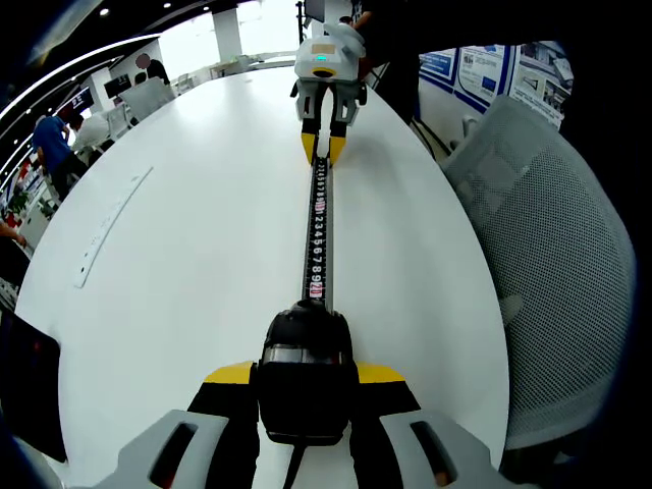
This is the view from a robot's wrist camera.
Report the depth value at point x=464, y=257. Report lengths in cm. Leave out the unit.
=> 21.0
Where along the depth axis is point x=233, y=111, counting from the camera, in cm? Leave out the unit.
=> 49.5
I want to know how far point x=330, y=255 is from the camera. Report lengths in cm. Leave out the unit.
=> 21.2
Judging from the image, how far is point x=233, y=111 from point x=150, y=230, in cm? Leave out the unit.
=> 46.3
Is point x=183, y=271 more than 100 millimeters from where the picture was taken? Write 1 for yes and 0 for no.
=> 1
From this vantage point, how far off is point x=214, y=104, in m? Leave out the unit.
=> 0.588
